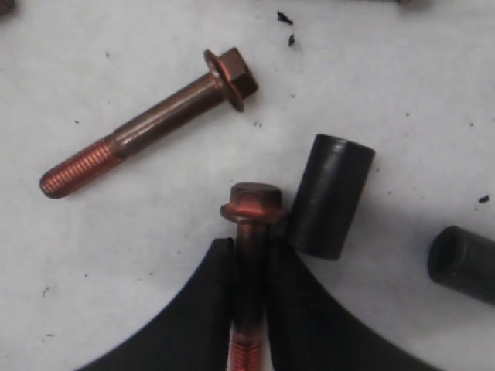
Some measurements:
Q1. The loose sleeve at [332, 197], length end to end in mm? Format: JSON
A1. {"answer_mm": 33}

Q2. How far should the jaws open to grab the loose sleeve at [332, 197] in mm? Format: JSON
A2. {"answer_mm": 17}

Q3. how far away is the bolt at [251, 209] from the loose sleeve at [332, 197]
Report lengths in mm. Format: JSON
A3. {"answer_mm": 22}

